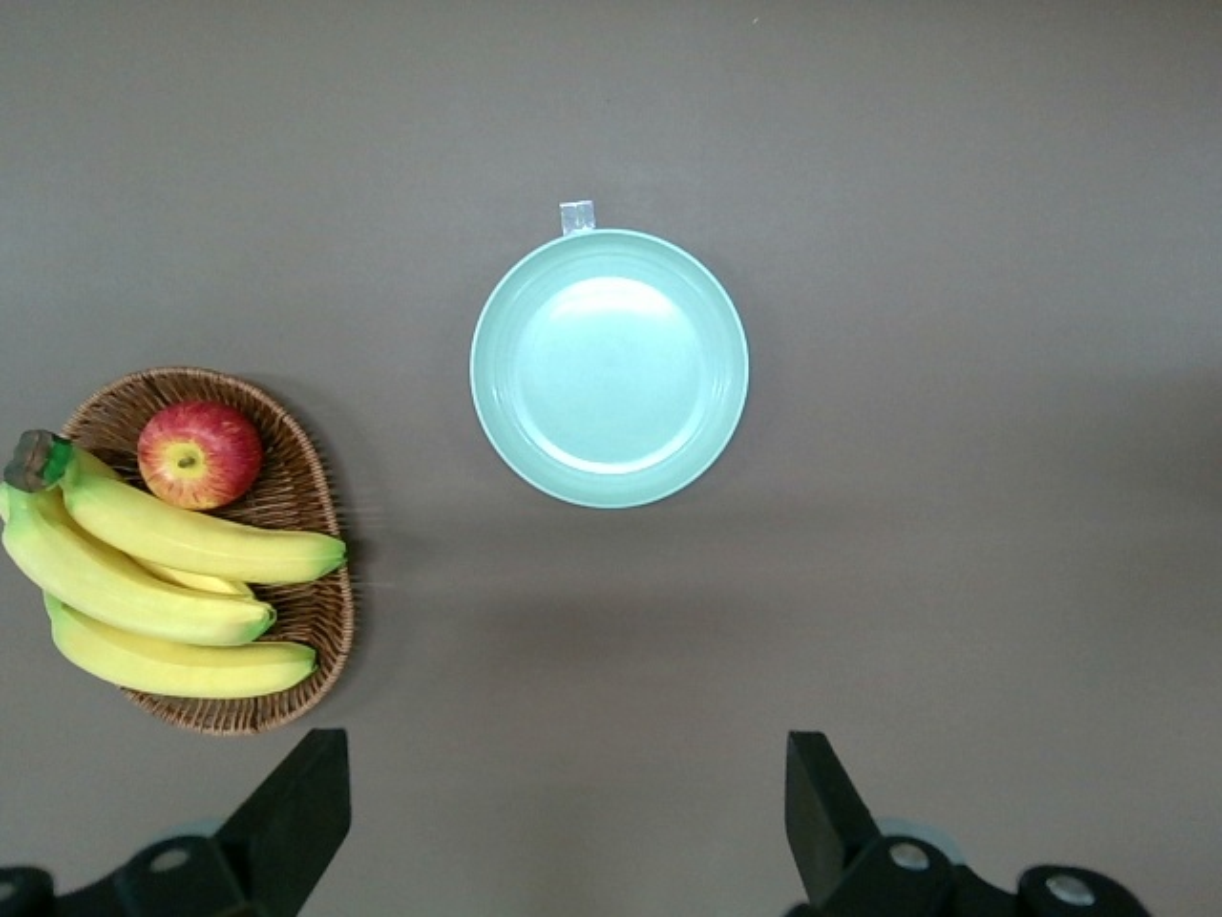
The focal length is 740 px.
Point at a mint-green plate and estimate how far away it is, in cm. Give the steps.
Position in the image: (608, 352)
Opposite edges: (470, 368), (747, 368)
Size in pixels = 747 - 470 = 277 px
Physical size ≈ 19.7 cm
Distance = focal length · physical size / size in pixels = 740 · 19.7 / 277 = 52.6 cm
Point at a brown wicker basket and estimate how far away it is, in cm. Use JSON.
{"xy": [291, 495], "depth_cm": 54.9}
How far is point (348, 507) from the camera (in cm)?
56.3
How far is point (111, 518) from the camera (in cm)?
48.0
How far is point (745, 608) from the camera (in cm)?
57.3
